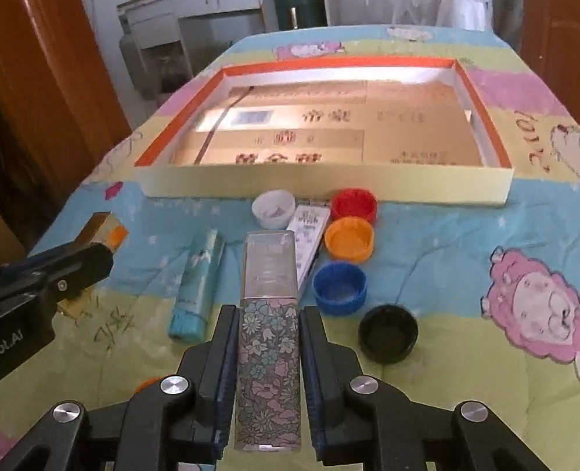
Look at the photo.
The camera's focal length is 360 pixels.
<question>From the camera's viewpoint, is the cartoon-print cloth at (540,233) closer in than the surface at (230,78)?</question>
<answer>Yes</answer>
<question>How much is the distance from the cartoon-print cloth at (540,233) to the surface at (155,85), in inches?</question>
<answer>90.9 inches</answer>
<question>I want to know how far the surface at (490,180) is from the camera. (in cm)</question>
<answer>21.4 centimetres</answer>
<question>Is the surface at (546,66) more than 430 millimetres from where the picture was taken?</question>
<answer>Yes</answer>
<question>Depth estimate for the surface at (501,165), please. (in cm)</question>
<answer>22.8 centimetres</answer>
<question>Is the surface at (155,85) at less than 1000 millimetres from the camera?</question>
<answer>No</answer>
